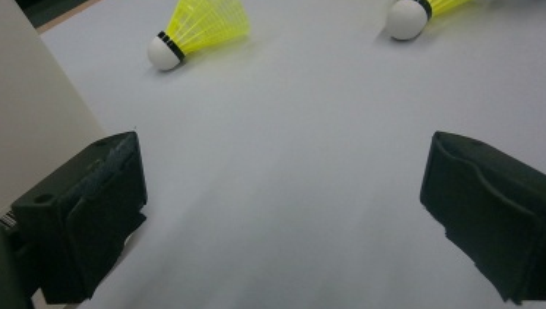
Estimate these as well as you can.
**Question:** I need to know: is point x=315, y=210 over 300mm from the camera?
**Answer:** no

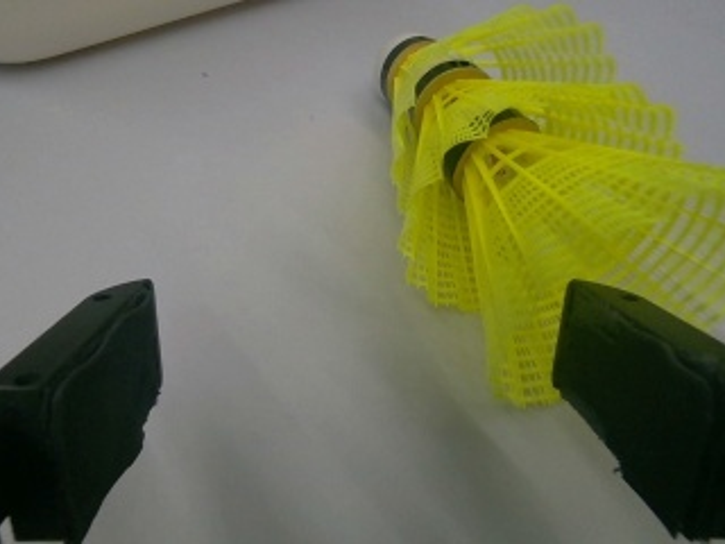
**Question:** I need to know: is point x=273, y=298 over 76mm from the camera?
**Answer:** yes

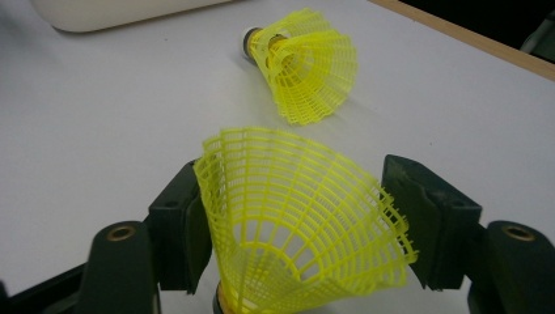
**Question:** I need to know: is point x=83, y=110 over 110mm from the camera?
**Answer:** yes

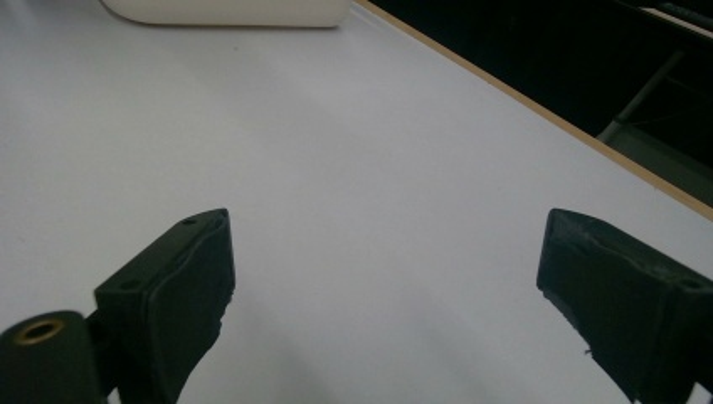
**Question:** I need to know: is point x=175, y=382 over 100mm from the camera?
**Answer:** no

